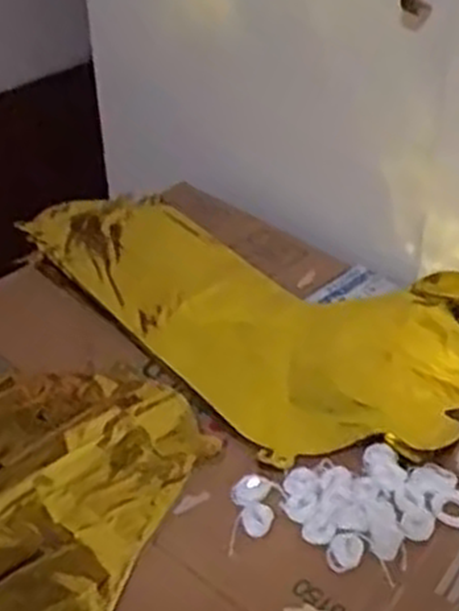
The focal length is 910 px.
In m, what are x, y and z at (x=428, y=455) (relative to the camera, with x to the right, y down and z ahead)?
(0.133, 0.101, 0.599)

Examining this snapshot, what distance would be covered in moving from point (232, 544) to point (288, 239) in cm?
31.8

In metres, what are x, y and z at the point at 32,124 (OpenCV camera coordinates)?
(-0.233, -0.215, 1.114)

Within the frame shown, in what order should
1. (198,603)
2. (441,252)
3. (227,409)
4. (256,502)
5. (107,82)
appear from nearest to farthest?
(198,603) < (256,502) < (227,409) < (441,252) < (107,82)

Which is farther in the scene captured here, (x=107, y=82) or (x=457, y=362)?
(x=107, y=82)

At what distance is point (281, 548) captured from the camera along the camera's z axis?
1.816 ft

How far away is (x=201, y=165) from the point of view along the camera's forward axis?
1.19 m

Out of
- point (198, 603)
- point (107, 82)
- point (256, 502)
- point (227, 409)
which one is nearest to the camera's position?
point (198, 603)

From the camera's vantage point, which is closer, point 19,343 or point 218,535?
point 218,535

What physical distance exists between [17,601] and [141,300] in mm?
282

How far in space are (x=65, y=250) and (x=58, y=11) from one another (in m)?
0.79

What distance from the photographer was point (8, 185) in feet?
3.71

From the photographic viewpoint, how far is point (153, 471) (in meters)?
0.60

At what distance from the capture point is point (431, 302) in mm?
746

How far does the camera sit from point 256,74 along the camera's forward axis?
3.716ft

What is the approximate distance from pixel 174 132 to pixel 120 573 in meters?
0.73

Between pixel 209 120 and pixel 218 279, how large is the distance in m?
0.45

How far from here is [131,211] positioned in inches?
33.82

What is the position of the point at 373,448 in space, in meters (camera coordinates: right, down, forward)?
(0.098, 0.097, 0.607)

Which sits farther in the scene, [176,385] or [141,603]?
[176,385]

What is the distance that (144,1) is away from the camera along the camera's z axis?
3.409 ft

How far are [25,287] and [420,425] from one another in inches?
14.33

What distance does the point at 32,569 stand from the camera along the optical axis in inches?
21.30
